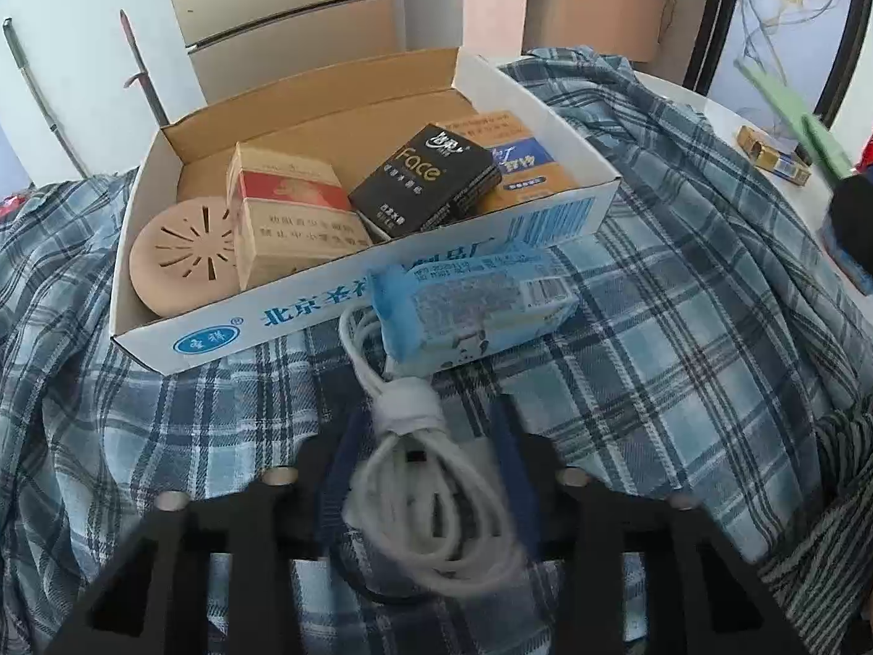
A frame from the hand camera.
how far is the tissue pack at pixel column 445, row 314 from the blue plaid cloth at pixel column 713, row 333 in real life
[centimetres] 14.4
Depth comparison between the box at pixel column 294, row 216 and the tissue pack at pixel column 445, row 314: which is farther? box
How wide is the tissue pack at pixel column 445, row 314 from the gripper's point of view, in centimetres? 3.5
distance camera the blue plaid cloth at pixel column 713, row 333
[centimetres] 15.3
